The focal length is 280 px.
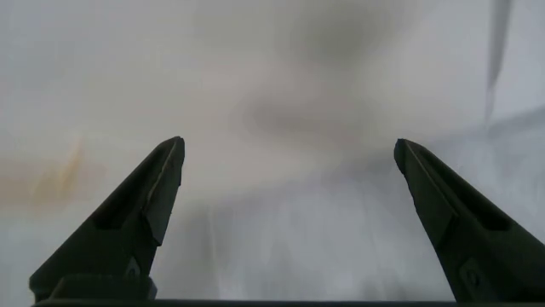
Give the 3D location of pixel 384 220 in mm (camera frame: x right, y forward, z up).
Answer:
(270, 661, -161)

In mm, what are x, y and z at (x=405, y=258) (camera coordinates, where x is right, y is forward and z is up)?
(303, 623, -238)

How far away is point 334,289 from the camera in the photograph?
71.8 cm

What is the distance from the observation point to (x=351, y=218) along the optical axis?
2.333 ft

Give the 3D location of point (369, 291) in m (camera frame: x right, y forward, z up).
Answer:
(0.235, 0.663, -0.331)

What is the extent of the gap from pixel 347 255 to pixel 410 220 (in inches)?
7.12

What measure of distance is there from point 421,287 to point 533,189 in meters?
0.286

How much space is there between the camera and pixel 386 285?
64.0 cm

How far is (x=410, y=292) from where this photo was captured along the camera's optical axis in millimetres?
608

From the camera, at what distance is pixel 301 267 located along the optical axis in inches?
30.43

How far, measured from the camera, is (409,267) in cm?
61.6

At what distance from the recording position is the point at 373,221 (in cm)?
67.6

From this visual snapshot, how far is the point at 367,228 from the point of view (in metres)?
0.684

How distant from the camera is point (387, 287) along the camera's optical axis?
0.640m

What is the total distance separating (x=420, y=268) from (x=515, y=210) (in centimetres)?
21.4
